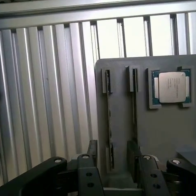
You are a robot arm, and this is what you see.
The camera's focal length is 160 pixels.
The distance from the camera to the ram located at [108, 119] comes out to 231mm.
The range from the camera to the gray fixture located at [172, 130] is 239mm.
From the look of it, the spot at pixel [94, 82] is 246mm from the camera.
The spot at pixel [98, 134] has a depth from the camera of 245mm.
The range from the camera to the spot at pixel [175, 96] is 223mm.
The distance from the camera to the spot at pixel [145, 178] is 80mm.
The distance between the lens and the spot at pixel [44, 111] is 249mm.
